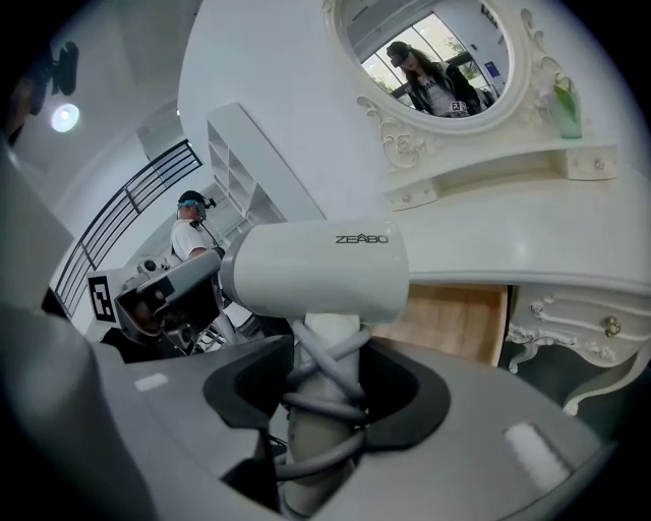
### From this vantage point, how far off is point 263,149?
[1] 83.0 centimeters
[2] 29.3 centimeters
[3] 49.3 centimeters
[1]

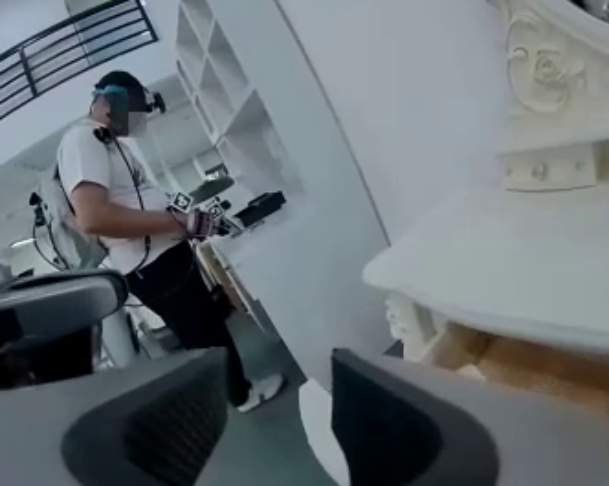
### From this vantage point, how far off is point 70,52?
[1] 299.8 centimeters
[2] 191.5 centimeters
[2]

